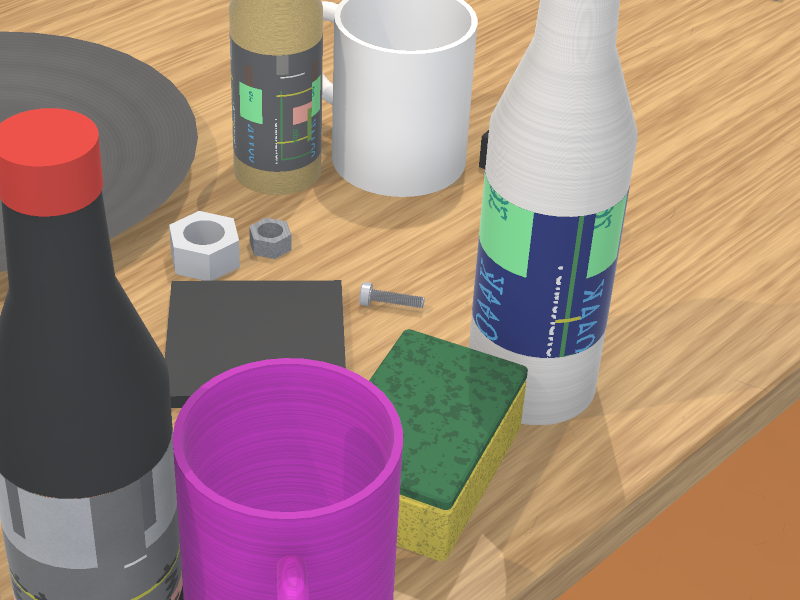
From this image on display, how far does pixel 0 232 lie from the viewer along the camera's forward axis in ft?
2.54

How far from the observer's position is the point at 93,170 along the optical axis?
0.44 meters

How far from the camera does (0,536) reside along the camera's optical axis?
623mm

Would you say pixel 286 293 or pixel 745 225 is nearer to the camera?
pixel 286 293

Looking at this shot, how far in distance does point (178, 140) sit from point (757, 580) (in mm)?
1082

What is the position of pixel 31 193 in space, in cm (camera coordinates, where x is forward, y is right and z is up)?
(43.0, -10.3, 3.0)

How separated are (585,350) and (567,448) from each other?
0.04 metres

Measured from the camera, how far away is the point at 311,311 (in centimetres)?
73.1

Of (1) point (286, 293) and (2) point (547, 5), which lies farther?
(1) point (286, 293)

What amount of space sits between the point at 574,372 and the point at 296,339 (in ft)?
0.43

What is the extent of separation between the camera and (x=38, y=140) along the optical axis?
434 mm

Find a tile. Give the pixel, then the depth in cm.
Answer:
(249,327), 72.0 cm

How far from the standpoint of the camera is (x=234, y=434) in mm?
552

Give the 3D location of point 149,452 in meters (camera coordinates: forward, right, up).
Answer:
(0.491, -0.080, -0.049)

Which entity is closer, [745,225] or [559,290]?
[559,290]

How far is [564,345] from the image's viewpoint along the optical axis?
0.66 metres

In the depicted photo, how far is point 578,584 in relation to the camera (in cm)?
167.5
